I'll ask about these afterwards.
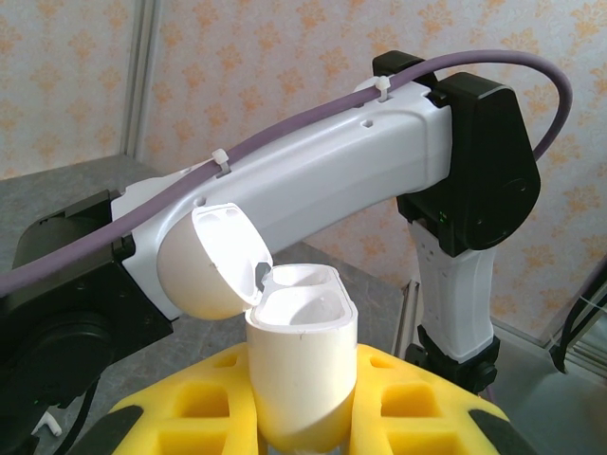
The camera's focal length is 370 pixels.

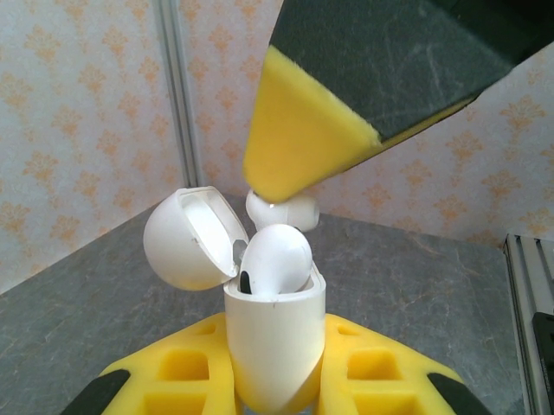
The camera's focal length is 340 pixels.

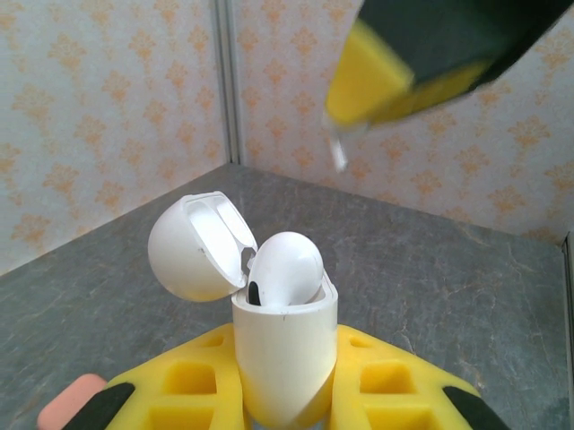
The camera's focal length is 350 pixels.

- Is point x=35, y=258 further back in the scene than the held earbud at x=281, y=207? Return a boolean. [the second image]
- true
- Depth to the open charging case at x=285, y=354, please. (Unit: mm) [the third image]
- roughly 61 mm
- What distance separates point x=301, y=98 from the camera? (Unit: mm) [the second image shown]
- roughly 78 mm
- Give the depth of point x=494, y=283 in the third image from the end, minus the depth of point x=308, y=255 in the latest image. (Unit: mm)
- 665 mm
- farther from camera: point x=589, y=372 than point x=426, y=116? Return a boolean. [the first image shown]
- true
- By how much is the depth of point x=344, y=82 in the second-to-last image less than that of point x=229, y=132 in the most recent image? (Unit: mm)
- 815 mm
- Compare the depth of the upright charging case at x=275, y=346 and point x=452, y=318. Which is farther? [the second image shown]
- point x=452, y=318
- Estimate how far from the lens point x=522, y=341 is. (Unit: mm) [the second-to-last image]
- roughly 418 mm
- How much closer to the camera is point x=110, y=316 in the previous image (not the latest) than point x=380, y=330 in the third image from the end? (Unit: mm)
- 130 mm
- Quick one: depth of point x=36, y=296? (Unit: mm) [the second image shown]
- roughly 525 mm
